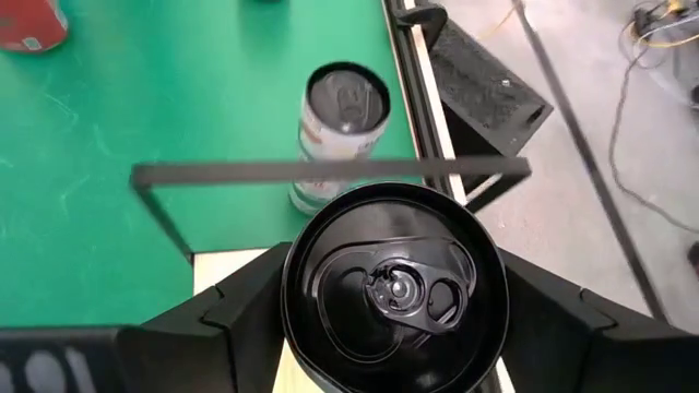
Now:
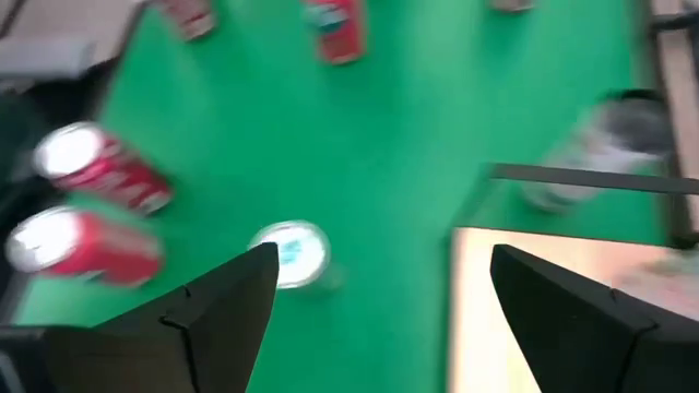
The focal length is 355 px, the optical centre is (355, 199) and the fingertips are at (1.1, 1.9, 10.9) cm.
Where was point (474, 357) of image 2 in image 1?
out of view
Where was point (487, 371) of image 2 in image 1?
out of view
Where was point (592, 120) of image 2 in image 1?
[306, 103]
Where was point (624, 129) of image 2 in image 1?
[328, 108]
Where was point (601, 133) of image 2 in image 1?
[309, 117]
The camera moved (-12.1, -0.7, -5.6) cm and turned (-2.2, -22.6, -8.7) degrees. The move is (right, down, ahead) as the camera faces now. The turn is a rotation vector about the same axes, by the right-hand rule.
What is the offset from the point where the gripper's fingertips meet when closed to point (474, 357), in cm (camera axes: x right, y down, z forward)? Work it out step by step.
Match in image 1: out of view, so can't triangulate
Depth by eye ≈ 30.1 cm
Right of the camera ≈ 10.2 cm
Down from the camera ≈ 13.5 cm
From the fingertips = (right, down, depth) - fingertips = (10.2, 13.5, 30.1) - (1.1, 1.9, 10.9) = (9.1, 11.6, 19.2) cm
Would closing now pinch that exact spot? no
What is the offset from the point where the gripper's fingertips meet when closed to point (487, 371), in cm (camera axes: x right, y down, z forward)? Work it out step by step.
Match in image 1: out of view, so can't triangulate
Depth by eye ≈ 29.6 cm
Right of the camera ≈ 11.2 cm
Down from the camera ≈ 14.5 cm
From the fingertips = (right, down, depth) - fingertips = (11.2, 14.5, 29.6) - (1.1, 1.9, 10.9) = (10.1, 12.6, 18.7) cm
Would closing now pinch that exact spot? no
